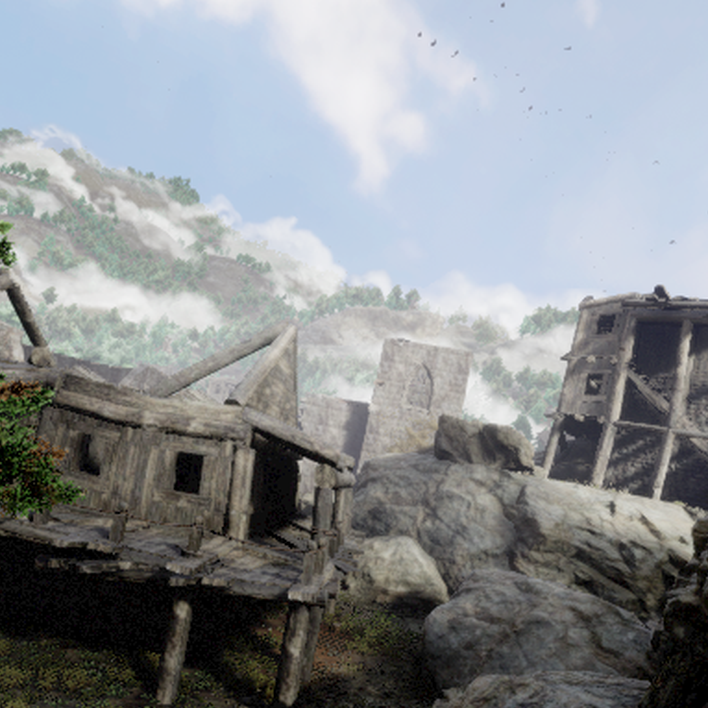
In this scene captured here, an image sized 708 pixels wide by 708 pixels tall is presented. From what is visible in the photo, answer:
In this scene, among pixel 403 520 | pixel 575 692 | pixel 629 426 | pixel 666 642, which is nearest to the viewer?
pixel 575 692

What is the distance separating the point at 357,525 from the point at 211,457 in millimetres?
12593

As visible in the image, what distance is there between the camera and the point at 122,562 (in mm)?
10377

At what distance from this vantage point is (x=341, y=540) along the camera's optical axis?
17.1 meters

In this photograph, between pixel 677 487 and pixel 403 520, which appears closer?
pixel 403 520

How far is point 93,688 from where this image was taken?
9810 millimetres

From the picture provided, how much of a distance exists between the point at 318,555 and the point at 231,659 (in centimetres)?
354

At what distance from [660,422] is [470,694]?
2408 cm

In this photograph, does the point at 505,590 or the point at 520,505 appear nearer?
the point at 505,590

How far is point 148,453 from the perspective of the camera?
44.2ft

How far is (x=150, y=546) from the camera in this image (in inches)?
435

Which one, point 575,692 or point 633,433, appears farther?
point 633,433

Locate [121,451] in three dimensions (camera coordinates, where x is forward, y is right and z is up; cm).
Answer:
(1354, -542, -236)

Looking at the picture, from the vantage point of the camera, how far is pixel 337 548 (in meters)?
15.7

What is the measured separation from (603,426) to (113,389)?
67.6 feet

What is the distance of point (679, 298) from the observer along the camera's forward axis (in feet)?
82.1

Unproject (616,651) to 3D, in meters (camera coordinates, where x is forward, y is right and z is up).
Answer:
(10.27, 4.86, -5.54)

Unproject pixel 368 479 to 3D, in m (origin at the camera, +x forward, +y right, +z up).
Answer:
(26.44, 0.67, -5.88)

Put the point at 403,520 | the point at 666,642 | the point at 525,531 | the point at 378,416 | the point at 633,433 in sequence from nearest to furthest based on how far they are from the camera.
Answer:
the point at 666,642
the point at 525,531
the point at 403,520
the point at 633,433
the point at 378,416

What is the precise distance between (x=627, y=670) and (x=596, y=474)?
53.6ft

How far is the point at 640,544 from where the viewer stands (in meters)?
19.1

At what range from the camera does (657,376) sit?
89.9ft

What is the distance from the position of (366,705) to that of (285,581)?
132 inches
